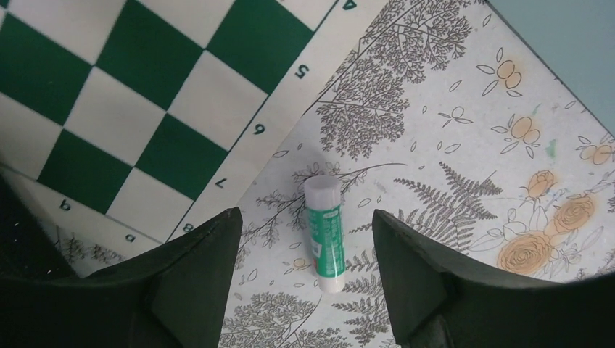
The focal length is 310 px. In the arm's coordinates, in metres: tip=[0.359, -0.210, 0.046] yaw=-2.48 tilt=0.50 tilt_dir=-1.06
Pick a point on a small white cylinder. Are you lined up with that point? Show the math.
Small white cylinder: at (323, 185)
Spot straight below the gripper: (301, 194)
Gap right in the image ≈ 0.012 m
Gap up in the image ≈ 0.006 m
Image right, in the arm's axes = (cos(yaw), sin(yaw)) = (cos(-2.48), sin(-2.48)) = (-0.789, -0.614)
Image up, in the arm's axes = (-sin(yaw), cos(yaw)) = (0.614, -0.789)
Move = gap right × image right + gap up × image up = 0.012 × (-0.789, -0.614) + 0.006 × (0.614, -0.789) = (-0.006, -0.012) m
Target = tip + move = (0.359, -0.210) + (-0.006, -0.012) = (0.353, -0.222) m
Distance to move = √((-0.006)² + (-0.012)²) = 0.013 m
Lined up (within 0.02 m)? 0.013 < 0.02, so yes
